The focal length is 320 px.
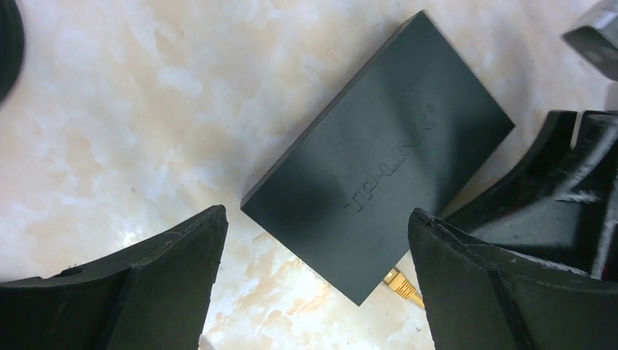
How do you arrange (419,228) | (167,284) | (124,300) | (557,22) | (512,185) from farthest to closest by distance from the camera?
(557,22)
(512,185)
(419,228)
(167,284)
(124,300)

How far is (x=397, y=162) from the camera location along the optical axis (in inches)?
7.60

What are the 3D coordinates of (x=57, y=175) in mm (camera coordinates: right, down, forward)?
(-148, 0, 179)

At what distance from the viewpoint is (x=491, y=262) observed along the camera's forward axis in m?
0.08

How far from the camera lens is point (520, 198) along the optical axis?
18.6cm

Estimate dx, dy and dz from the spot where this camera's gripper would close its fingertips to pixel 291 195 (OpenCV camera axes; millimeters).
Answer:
(-13, -7, 33)

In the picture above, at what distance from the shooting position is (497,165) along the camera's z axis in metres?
0.24

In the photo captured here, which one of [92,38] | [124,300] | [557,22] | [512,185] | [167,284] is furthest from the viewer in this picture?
[557,22]

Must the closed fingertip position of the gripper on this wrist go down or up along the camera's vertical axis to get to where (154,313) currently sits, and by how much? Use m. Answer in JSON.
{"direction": "down", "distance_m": 0.019}

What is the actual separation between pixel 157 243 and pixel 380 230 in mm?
134

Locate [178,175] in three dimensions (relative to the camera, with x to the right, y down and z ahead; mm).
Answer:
(-83, 0, 193)

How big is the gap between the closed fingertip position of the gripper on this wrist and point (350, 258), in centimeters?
6.0

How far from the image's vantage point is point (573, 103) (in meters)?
0.24

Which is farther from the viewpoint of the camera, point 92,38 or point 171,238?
point 92,38

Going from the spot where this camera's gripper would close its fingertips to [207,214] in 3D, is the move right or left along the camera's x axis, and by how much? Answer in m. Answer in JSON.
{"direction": "left", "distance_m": 0.044}

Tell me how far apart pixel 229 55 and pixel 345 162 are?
0.10 m

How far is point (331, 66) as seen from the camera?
203mm

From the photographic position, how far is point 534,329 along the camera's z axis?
0.206 feet

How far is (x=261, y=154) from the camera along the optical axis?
201 mm

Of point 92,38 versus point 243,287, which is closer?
point 92,38

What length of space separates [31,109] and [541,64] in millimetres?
337

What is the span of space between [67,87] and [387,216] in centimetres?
20.0

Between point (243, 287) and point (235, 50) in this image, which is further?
point (243, 287)

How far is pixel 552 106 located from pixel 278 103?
0.691 feet

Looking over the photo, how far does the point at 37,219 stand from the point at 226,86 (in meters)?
0.13

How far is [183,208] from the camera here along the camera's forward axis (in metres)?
0.20

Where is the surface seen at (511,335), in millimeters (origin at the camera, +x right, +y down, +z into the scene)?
(44, 36, 70)
